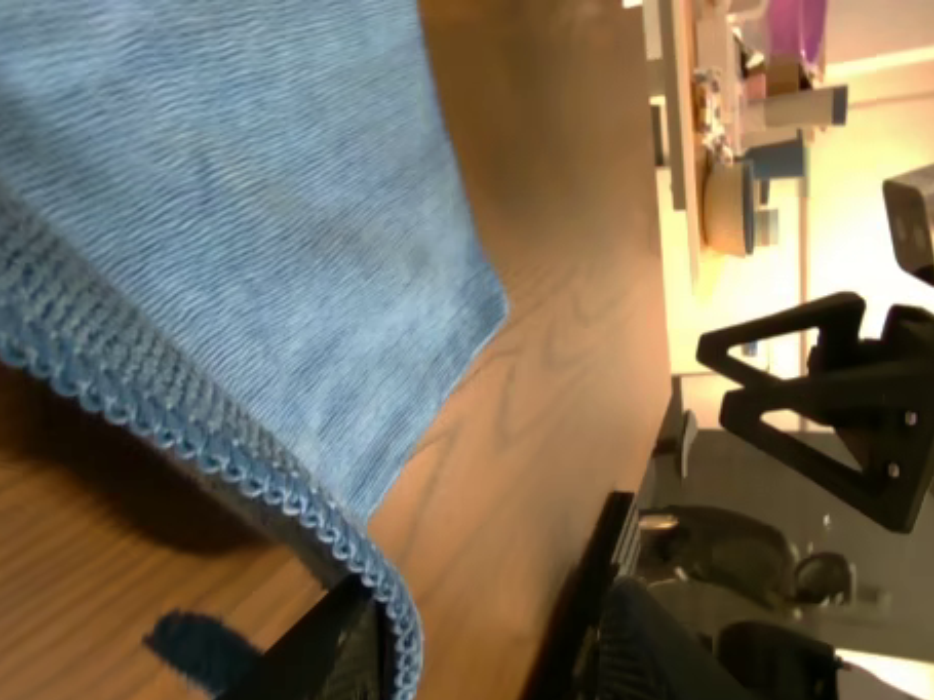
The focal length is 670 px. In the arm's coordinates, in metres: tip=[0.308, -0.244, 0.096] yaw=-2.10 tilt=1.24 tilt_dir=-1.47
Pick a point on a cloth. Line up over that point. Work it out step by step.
Cloth: pixel (146, 191)
Spot straight below the gripper: (11, 555)
Error right in the picture ≈ 0.022 m
Error up in the picture ≈ 0.087 m
Picture right, in the arm's axes = (cos(yaw), sin(yaw)) = (cos(-2.10), sin(-2.10)) = (-0.505, -0.863)
Picture up, in the arm's axes = (-sin(yaw), cos(yaw)) = (0.863, -0.505)
Move = error right * picture right + error up * picture up = 0.022 * (-0.505, -0.863) + 0.087 * (0.863, -0.505) = (0.064, -0.063) m
Goal = tip + move = (0.308, -0.244) + (0.064, -0.063) = (0.372, -0.307) m
Length of the move = sqrt(0.064^2 + (-0.063)^2) = 0.090 m
Lined up before moving (within 0.02 m)? 0.090 >= 0.02, so no
